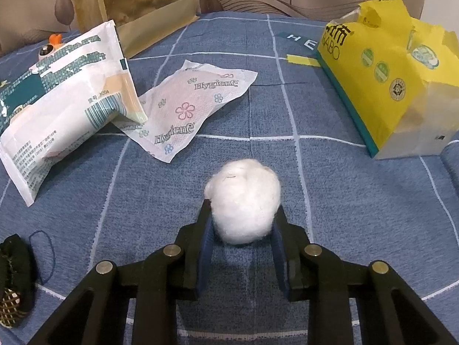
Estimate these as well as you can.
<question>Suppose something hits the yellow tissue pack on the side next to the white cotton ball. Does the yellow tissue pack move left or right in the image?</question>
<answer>Right.</answer>
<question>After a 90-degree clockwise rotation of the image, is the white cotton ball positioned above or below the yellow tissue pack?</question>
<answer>Above.</answer>
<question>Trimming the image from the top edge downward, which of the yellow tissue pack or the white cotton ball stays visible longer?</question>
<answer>The white cotton ball.</answer>
